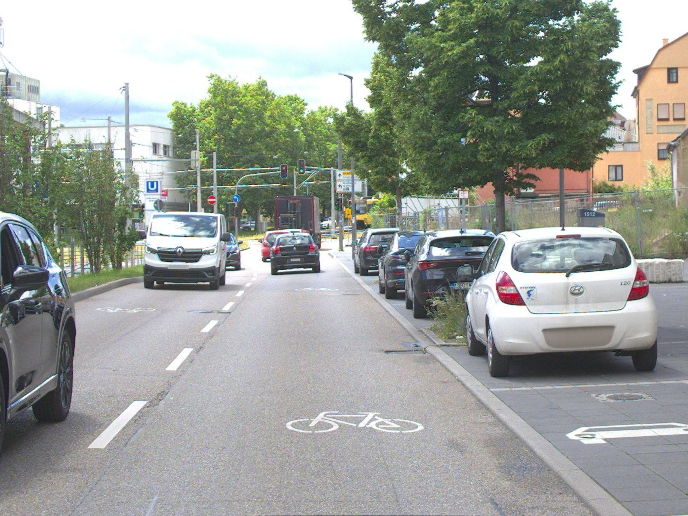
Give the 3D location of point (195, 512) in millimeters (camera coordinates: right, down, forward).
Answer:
(-811, 1375, 8033)

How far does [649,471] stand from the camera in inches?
370

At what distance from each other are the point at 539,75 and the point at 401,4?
8.56 feet

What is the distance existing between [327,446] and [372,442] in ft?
1.34

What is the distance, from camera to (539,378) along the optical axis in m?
14.9

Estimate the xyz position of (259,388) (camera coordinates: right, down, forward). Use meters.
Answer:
(-0.82, 1.26, 14.33)

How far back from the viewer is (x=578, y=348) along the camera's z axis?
1447 centimetres

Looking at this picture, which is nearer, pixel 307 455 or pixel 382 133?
pixel 307 455

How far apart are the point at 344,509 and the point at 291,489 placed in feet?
2.26

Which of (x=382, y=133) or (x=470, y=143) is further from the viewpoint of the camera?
(x=382, y=133)

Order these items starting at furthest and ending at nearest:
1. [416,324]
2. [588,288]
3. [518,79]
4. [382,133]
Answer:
[382,133], [416,324], [518,79], [588,288]

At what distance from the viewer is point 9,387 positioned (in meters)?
9.27

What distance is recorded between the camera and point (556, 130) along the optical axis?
66.4 ft

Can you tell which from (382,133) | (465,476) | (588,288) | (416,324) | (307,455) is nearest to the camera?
(465,476)

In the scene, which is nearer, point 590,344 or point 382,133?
point 590,344

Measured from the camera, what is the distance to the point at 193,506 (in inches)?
329

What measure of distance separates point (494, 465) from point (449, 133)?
33.1ft

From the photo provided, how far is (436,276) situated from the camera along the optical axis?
944 inches

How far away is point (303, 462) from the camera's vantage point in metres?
9.89

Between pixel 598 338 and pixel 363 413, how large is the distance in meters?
3.05

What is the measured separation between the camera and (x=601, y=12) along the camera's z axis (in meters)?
20.9

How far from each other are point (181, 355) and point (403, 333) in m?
4.76

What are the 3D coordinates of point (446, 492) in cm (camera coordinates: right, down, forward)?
(62, 140, 883)
